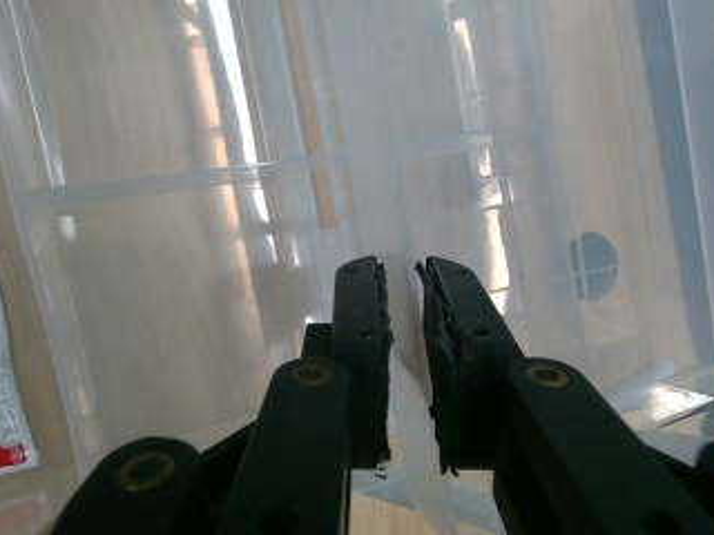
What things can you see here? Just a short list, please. Black gripper, clear divided plastic, wood-like surface, white-and-red packet
What's the distance from my viewpoint to point (143, 96)? Report lengths in centimetres. Use a full sentence. Point (143, 96) lies at roughly 25.7 cm from the camera.
Which is the far one, point (534, 415) or point (68, 462)? Use a full sentence. Of point (534, 415) and point (68, 462), the one sitting further away is point (68, 462).
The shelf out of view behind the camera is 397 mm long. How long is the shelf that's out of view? 397 mm
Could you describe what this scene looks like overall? A black two-fingered gripper reaches in from the bottom of the view over clear, shiny plastic with raised dividing lines. A pale wood-like surface shows through and around the plastic, and part of a white packet with a red patch is visible at the left edge.
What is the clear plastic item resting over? The clear plastic item is on top of a pale, wood-like surface.
Can you tell me which is farther away, the point at (146, 190) or point (322, 415)? Use a full sentence. Between the point at (146, 190) and point (322, 415), the more distant from the lens is the point at (146, 190).
Tell me the depth offset from point (175, 471) to point (94, 47). Report lengths in centimetres. Use a full sentence. Along the optical axis, point (94, 47) is offset behind point (175, 471) by 19.4 cm.
